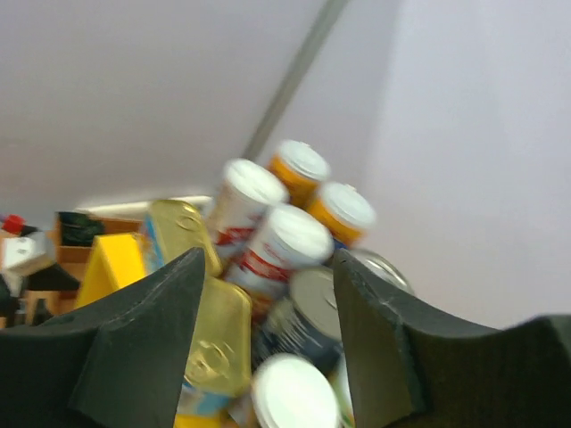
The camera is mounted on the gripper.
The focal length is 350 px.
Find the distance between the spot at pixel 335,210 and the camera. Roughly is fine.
Approx. 34 cm
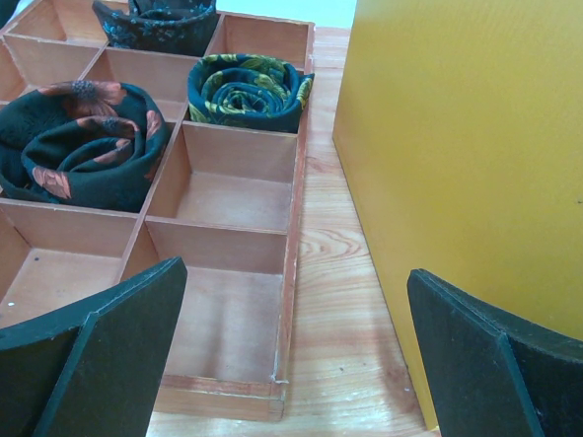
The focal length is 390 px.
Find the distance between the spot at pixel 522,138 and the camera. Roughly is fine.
Approx. 12 cm
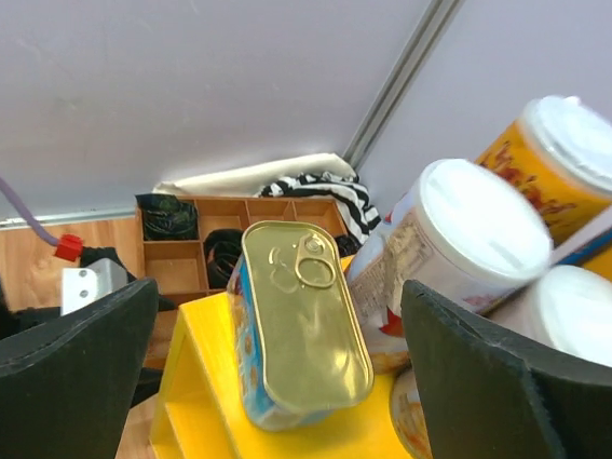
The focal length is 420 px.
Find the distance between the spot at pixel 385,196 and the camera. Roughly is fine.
Approx. 81 cm
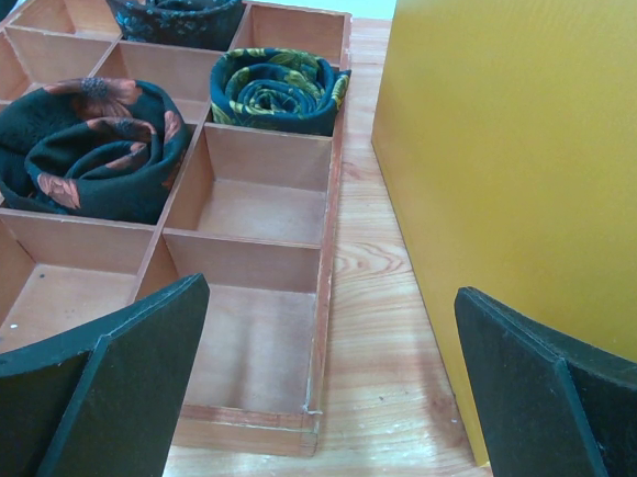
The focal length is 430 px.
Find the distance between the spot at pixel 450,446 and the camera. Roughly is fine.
Approx. 21 cm
